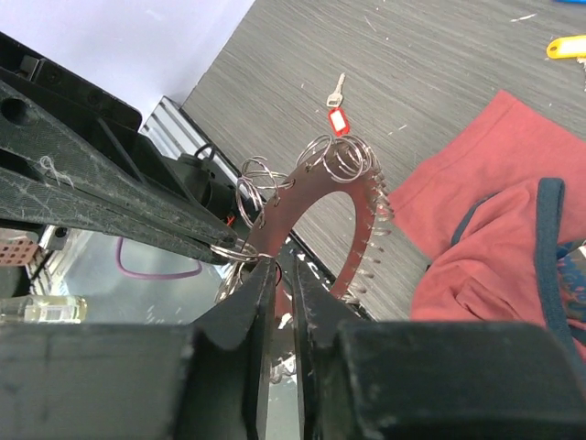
Seen from the reverse side of a transparent slide of this photo, which side of the red-tagged key at pixel [339, 121] is the yellow-tagged key at pixel [566, 46] on: left or right?
A. right
B. left
Answer: B
If only the right half of the picture were blacked out, would the yellow-tagged key at pixel [566, 46] be mostly blacked out too?
A. no
B. yes
Answer: B
A stop to keep the red-tagged key at pixel [339, 121] from being shoved away by the gripper should go on which side of the red-tagged key at pixel [339, 121], right or left, in the camera's view?
A. right
B. left
Answer: A
